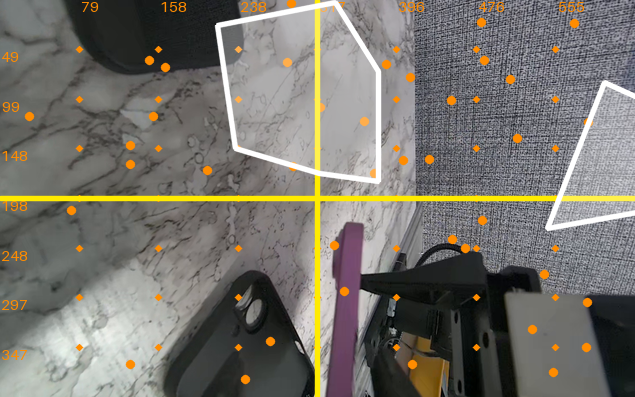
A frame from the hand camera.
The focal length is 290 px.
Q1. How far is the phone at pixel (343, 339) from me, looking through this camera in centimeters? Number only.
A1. 8.8

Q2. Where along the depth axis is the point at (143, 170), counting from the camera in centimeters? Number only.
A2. 11.7

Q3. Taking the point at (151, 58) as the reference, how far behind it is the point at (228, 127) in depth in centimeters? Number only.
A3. 4.7

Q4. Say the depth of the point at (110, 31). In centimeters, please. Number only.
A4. 9.5

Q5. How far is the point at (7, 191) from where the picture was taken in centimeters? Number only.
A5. 8.2

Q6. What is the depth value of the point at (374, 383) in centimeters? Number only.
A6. 9.0

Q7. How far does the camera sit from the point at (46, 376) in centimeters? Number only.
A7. 9.2

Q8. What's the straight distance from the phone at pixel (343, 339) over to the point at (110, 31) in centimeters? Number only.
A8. 12.2

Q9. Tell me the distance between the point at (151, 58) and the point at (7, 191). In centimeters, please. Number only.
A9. 6.2

